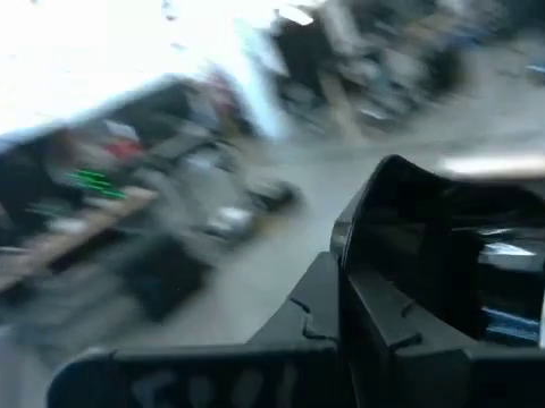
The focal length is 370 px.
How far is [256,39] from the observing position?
4.252 metres

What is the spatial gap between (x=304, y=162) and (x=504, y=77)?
2.549 metres

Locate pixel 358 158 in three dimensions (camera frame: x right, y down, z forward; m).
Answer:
(0.951, -0.508, 3.992)

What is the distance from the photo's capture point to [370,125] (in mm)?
4504

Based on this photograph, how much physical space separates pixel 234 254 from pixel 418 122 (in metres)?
2.578

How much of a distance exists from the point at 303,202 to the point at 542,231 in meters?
3.448

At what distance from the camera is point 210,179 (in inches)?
165.10

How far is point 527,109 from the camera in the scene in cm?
305.8

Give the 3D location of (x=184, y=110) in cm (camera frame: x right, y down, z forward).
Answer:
(-75.8, -81.8, 330.5)

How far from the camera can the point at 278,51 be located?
4318 millimetres

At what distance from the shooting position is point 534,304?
0.120 m

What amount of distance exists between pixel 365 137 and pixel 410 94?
768mm

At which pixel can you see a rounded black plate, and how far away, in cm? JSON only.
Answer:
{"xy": [450, 255], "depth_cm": 12.8}

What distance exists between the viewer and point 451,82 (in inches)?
167.60

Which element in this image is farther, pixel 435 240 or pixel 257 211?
pixel 257 211

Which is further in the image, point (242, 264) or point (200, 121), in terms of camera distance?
point (200, 121)

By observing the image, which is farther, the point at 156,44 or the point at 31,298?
the point at 156,44

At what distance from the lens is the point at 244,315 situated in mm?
2346
